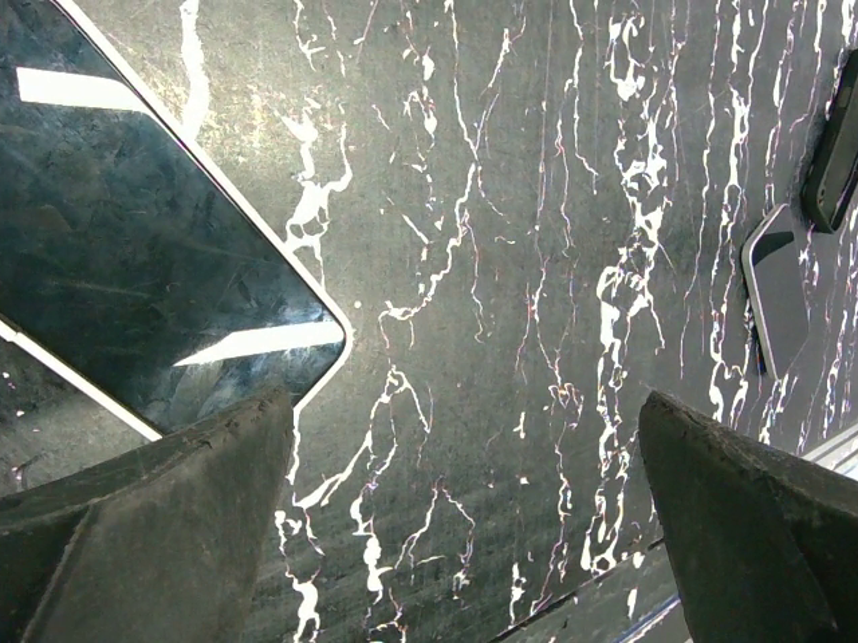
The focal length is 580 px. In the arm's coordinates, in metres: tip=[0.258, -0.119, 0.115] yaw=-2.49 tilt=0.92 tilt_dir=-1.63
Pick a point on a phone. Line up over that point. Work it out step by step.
Phone: at (94, 241)
Spot straight below the gripper: (313, 333)
Offset right in the image ≈ -0.065 m
Offset up in the image ≈ 0.037 m
Image right, in the arm's axes = (cos(yaw), sin(yaw)) = (cos(-2.49), sin(-2.49)) = (-0.795, -0.606)
Image up, in the arm's axes = (-sin(yaw), cos(yaw)) = (0.606, -0.795)
Move = offset right × image right + offset up × image up = -0.065 × (-0.795, -0.606) + 0.037 × (0.606, -0.795) = (0.074, 0.010) m
New position = tip + move = (0.258, -0.119) + (0.074, 0.010) = (0.332, -0.109) m
Length of the move = √(0.074² + 0.010²) = 0.075 m
Lined up before moving (within 0.02 m)? 0.075 ≥ 0.02, so no
